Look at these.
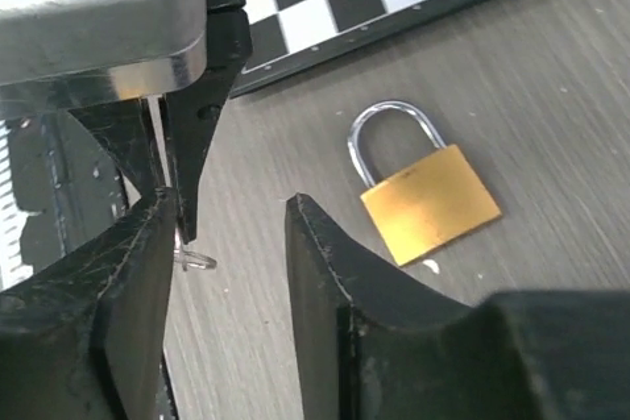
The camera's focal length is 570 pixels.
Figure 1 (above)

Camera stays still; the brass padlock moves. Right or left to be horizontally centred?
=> left
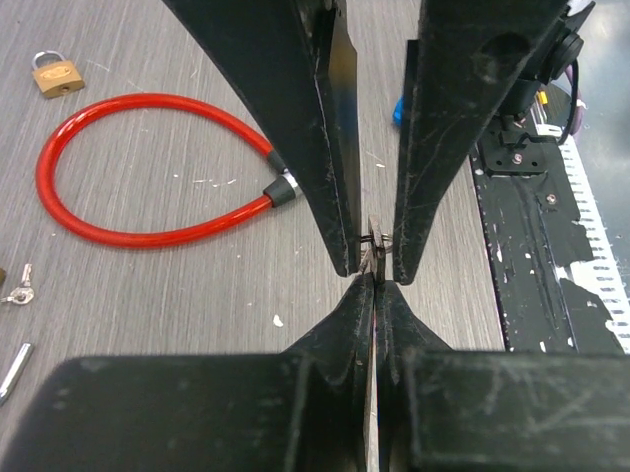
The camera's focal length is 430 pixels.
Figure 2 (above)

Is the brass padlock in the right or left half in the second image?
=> left
